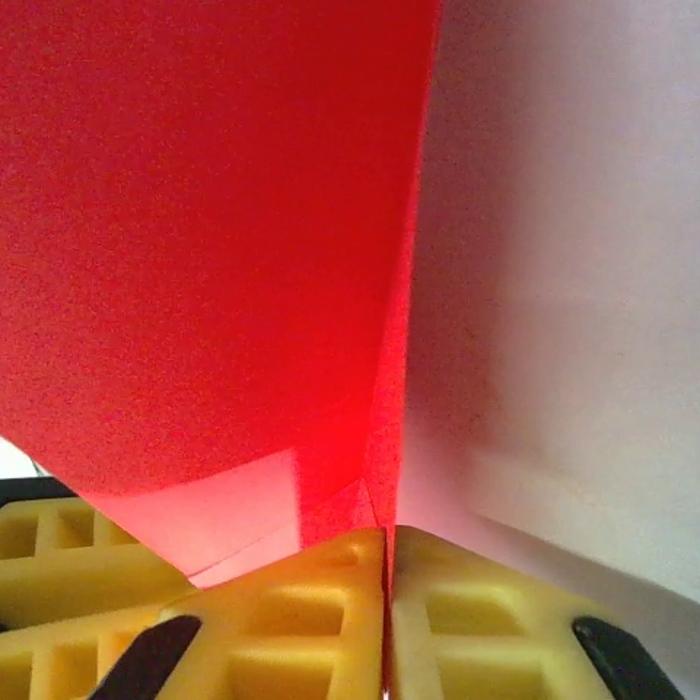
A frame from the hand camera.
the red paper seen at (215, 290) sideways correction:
left: 3cm
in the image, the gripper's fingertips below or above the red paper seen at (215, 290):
below
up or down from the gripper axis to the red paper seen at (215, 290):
up
